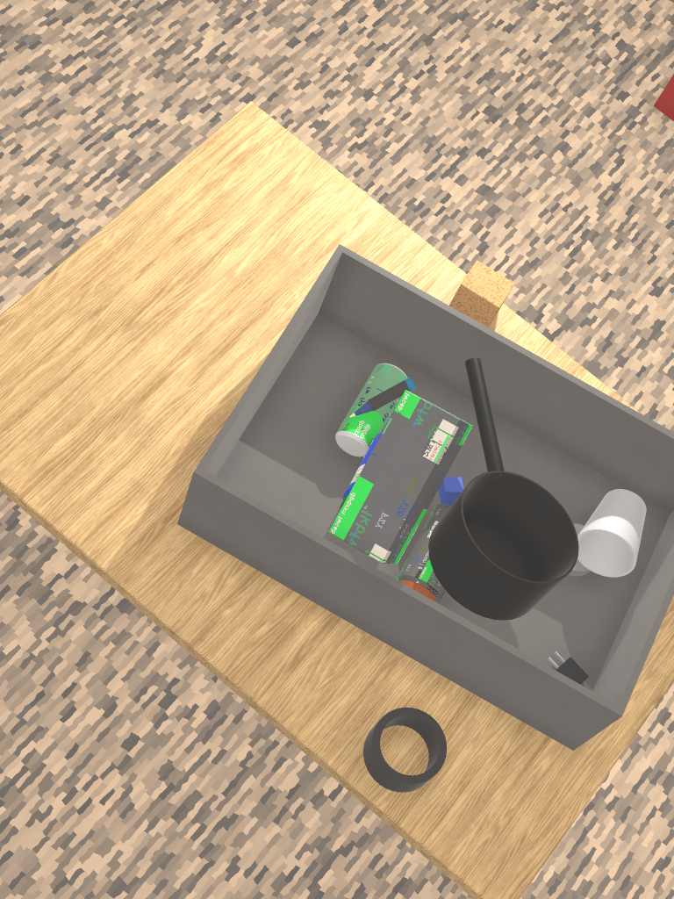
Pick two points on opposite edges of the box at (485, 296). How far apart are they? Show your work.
Real size ≈ 6.5 cm
Opposite edges: (462, 282), (501, 306)
Apparent size = sqrt((501 - 462)^2 + (306 - 282)^2) = 46 px
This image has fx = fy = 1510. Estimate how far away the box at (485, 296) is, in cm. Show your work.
Depth = focal length * real size / apparent size = 1510 * 6.5 / 46 = 213.4 cm
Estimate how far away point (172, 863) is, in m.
2.551
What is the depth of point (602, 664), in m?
2.041
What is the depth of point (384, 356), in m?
2.174
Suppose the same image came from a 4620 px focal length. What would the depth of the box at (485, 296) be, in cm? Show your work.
Depth = focal length * real size / apparent size = 4620 * 6.5 / 46 = 652.8 cm
